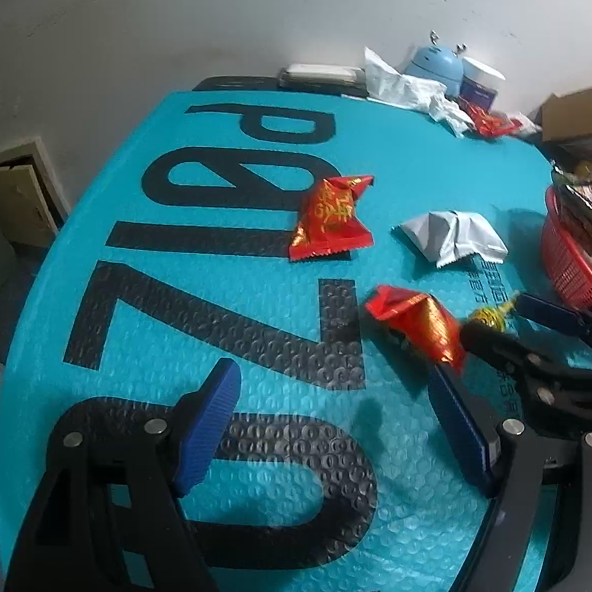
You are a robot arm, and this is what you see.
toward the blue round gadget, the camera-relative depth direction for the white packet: farther
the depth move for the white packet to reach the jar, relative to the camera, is farther
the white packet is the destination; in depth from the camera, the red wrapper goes closer
